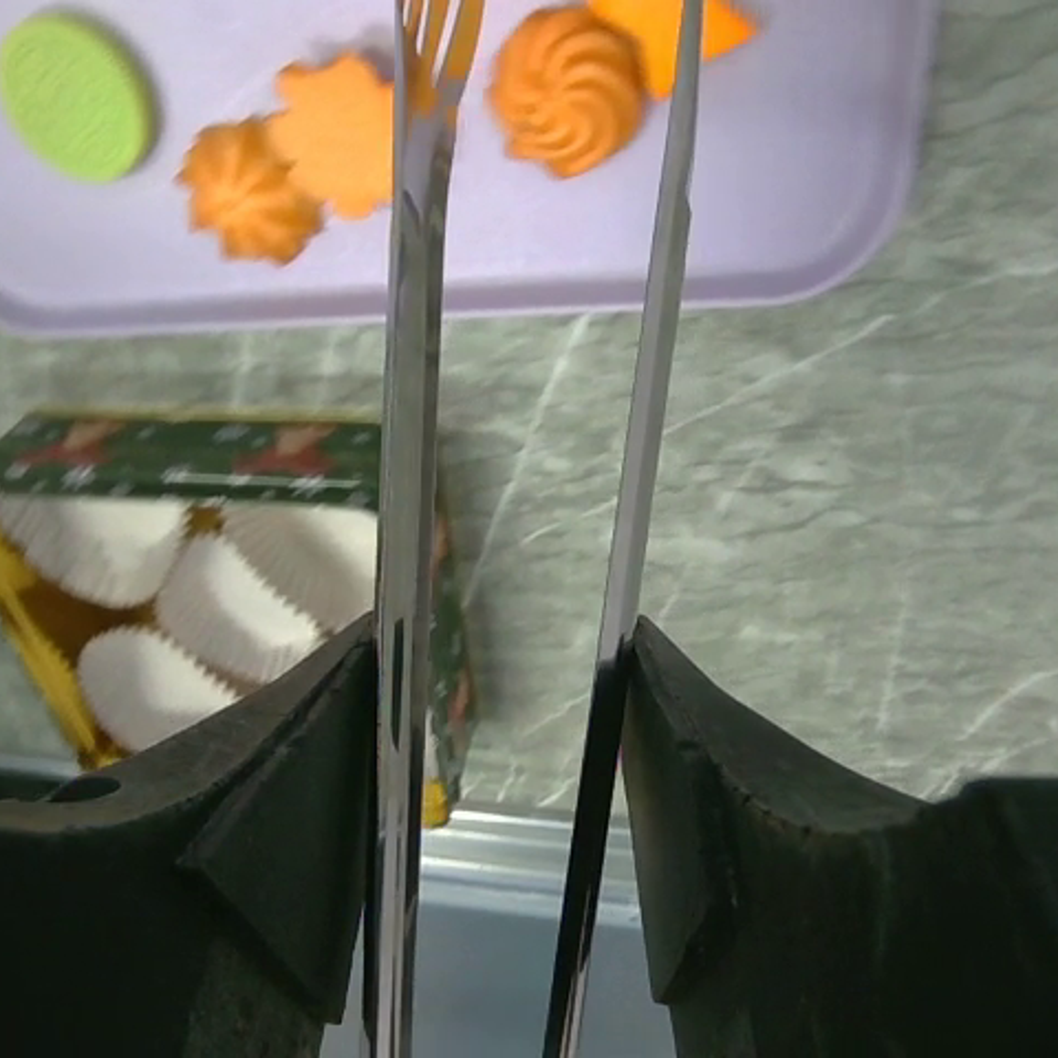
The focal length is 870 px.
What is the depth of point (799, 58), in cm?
22.2
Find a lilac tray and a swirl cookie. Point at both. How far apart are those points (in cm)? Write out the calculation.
Lilac tray: at (810, 115), depth ≈ 22.9 cm
Swirl cookie: at (565, 93), depth ≈ 22.3 cm
Offset in the image plane ≈ 6.5 cm
Depth offset = 22.9 − 22.3 = 0.6 cm
Straight-line distance = √(offset in the image plane² + depth offset²) = √(6.5² + 0.6²) = 6.5 cm
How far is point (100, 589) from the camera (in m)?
0.349
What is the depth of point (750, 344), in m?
0.274
